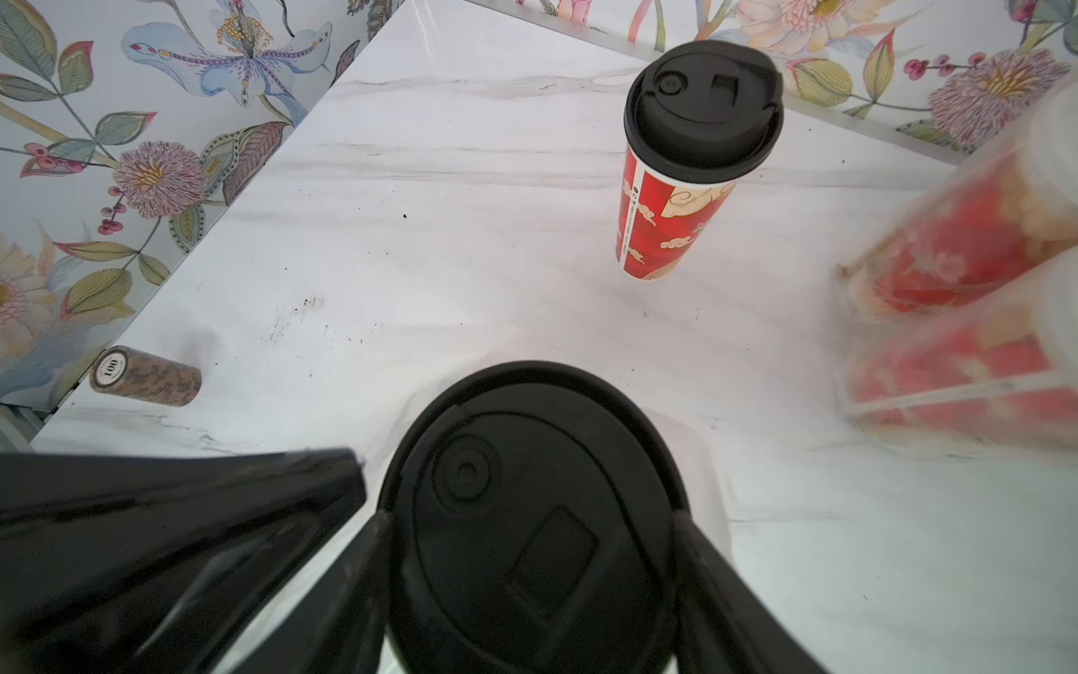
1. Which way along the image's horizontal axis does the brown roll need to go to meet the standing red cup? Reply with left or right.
right
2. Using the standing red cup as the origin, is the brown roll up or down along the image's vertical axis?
down
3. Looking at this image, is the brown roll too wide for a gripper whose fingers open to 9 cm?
no
